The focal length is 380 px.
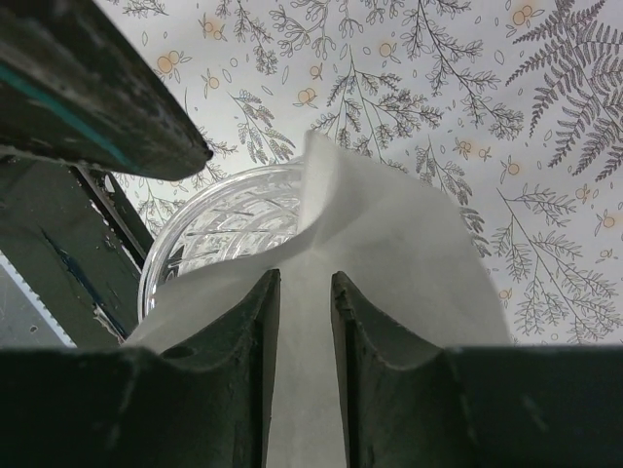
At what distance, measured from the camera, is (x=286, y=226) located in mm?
324

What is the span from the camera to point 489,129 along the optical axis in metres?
0.289

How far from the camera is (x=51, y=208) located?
0.348 m

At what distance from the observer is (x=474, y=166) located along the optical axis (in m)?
0.299

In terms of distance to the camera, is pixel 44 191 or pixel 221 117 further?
pixel 44 191

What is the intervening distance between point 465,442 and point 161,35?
1.121 feet

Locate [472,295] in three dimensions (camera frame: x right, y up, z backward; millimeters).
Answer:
(140, -52, -327)

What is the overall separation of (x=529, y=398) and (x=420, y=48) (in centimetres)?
29.7

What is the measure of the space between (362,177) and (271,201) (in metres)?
0.079

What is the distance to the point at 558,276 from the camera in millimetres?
317

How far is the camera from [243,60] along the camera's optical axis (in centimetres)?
29.5

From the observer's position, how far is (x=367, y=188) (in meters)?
0.310

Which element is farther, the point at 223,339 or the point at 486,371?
the point at 223,339

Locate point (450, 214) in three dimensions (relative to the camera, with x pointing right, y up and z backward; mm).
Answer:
(115, 17, -311)

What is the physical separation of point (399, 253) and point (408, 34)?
0.166 metres

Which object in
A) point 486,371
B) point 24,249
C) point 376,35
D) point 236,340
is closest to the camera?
point 486,371

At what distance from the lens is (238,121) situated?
1.016 feet
